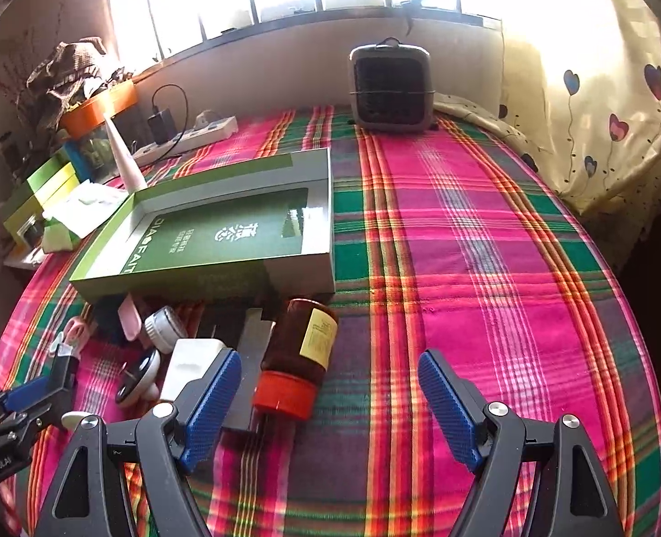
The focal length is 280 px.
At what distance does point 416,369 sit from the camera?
5.33 inches

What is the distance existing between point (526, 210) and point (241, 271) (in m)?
0.254

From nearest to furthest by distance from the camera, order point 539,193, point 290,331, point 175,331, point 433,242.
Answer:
point 290,331
point 175,331
point 433,242
point 539,193

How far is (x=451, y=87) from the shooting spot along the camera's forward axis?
452mm

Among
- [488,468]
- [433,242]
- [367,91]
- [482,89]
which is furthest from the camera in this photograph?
[482,89]

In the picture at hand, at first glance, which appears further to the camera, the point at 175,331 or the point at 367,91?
the point at 367,91

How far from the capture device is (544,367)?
120mm

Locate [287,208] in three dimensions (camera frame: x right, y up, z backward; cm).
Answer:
(-3.9, 5.4, -24.7)

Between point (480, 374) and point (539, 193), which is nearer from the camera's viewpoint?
point (480, 374)

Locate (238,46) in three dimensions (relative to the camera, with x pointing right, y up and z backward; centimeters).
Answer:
(-19.9, 49.3, -44.9)

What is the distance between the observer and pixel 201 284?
0.171 meters

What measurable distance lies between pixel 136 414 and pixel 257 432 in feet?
0.290

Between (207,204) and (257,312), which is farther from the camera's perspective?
(207,204)

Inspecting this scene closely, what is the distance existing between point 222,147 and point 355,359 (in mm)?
414

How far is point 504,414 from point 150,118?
643 mm

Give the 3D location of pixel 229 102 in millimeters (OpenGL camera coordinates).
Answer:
(-236, 392, -546)

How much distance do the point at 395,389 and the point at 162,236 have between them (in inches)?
10.03

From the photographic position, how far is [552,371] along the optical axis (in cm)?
11.6

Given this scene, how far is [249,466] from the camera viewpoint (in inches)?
4.23

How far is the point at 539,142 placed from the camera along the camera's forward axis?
0.368 metres

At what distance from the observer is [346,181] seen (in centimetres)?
27.4

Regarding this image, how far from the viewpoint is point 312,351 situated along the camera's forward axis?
121 millimetres

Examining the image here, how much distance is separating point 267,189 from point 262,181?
1.1 cm
